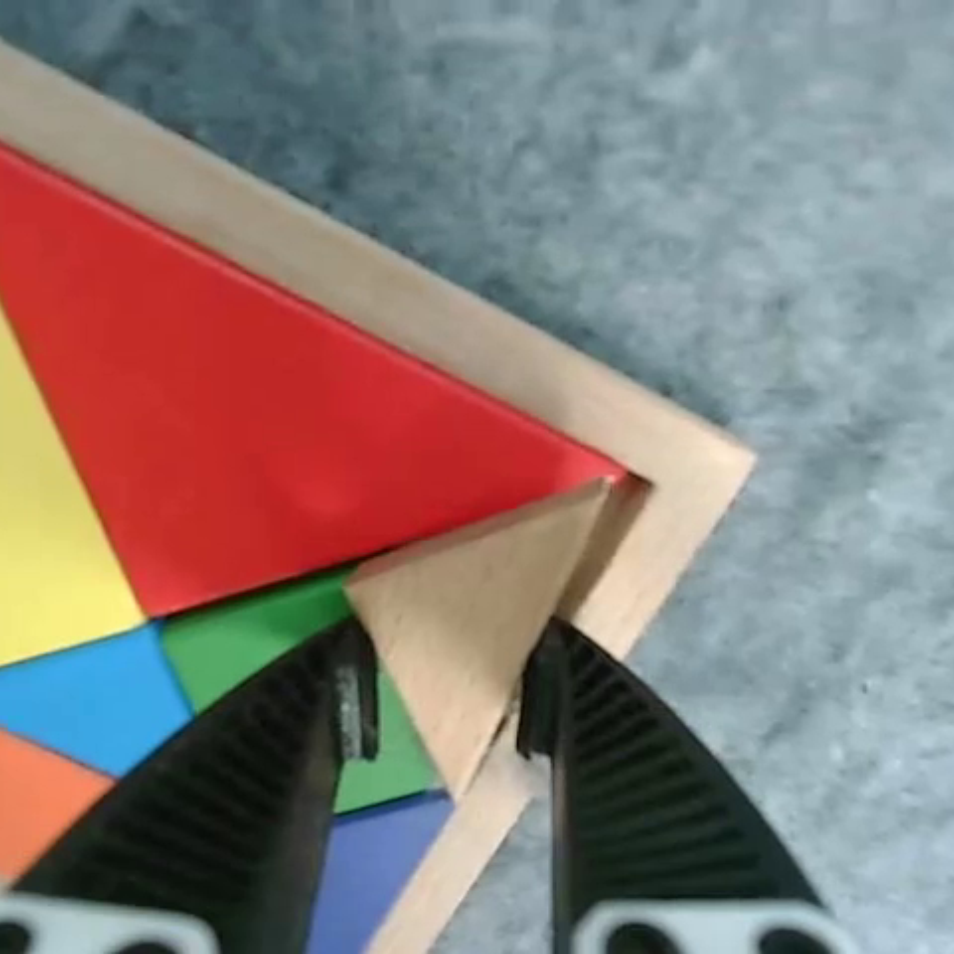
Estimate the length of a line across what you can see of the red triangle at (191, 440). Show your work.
Real span ≈ 4.3 cm
Edges: (126, 567), (271, 286)
Apparent span = sqrt((271 - 126)^2 + (567 - 286)^2) = 316 px
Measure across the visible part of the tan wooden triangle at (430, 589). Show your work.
Real span ≈ 2.3 cm
Edges: (370, 561), (535, 640)
Apparent span = sqrt((535 - 370)^2 + (640 - 561)^2) = 183 px
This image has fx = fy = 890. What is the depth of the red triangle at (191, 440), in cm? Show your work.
Depth = focal length * real span / apparent span = 890 * 4.3 / 316 = 12.1 cm
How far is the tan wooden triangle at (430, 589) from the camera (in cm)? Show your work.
Depth = focal length * real span / apparent span = 890 * 2.3 / 183 = 11.2 cm
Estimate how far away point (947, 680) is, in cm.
13.4
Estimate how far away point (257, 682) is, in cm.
10.4
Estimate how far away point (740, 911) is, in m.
0.07
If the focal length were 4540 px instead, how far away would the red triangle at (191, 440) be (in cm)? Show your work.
Depth = focal length * real span / apparent span = 4540 * 4.3 / 316 = 61.8 cm
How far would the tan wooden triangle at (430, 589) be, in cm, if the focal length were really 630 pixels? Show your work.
Depth = focal length * real span / apparent span = 630 * 2.3 / 183 = 7.9 cm
